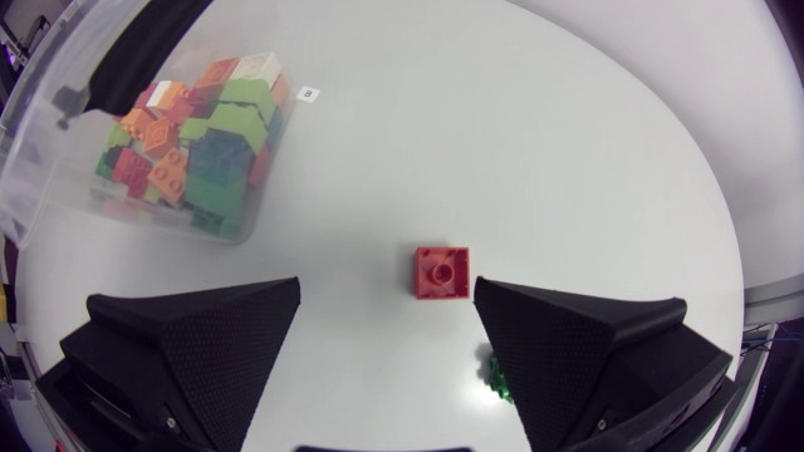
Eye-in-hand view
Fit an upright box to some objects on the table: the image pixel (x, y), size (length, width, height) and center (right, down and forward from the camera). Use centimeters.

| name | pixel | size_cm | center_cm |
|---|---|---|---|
| red toy brick | [440, 273] | [3.3, 3.0, 2.9] | [2.4, 3.0, 17.6] |

